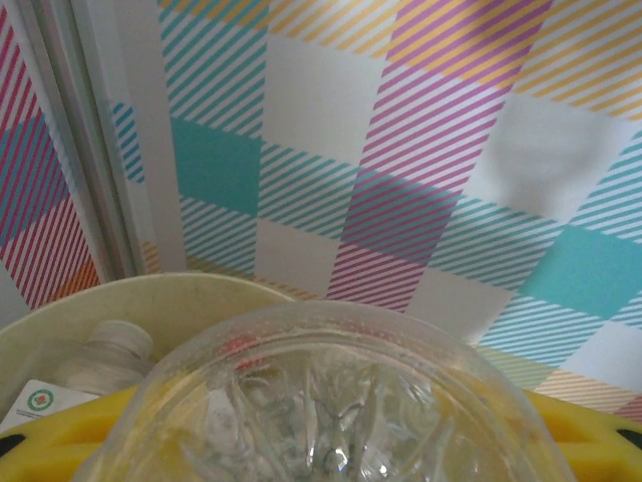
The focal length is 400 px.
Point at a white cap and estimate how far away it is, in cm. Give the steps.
Location: (116, 331)
Opposite edges: (95, 328), (152, 345)
Span in the image = √((152 - 95)² + (345 - 328)²) = 59 px
True span ≈ 3.8 cm
Depth = focal length · true span / span in the image = 400 · 3.8 / 59 = 25.8 cm
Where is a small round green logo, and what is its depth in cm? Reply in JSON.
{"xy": [41, 399], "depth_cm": 20.7}
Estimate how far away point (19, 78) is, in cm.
30.0
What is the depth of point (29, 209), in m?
0.345
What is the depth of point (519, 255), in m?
0.346
